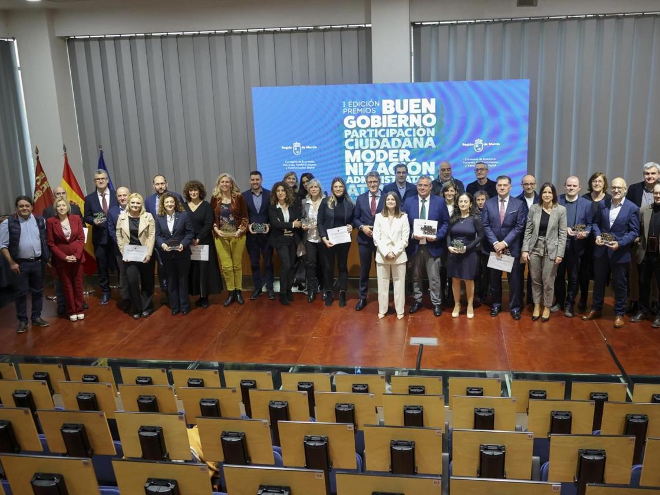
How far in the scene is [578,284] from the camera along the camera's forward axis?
709 centimetres

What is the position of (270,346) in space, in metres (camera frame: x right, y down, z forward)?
(-0.63, 1.06, 6.70)

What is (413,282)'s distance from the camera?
746cm

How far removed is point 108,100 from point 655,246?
8.50m

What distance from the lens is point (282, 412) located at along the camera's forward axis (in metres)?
4.34

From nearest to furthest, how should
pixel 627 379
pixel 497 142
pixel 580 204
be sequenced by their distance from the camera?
pixel 627 379 → pixel 580 204 → pixel 497 142

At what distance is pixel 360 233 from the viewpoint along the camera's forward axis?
292 inches

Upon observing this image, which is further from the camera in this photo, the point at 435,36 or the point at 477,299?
the point at 435,36

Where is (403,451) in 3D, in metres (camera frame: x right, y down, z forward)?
(0.42, 1.16, 3.58)

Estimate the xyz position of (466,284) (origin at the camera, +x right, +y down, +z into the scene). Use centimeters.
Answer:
(156, 42, 716)

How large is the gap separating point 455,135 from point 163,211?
14.1 ft

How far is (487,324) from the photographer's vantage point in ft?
22.9

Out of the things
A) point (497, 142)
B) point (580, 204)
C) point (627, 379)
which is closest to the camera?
point (627, 379)

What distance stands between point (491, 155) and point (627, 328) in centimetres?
323

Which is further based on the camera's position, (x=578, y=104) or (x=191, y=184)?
(x=578, y=104)

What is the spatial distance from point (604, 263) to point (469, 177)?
2.86 meters

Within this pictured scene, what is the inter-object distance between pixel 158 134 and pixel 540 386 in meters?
7.98

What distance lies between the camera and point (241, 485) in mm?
3259

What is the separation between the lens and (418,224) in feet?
23.1

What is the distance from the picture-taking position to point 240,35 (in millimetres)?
9911

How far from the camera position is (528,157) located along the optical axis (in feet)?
31.4

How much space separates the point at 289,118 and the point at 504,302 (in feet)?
13.7
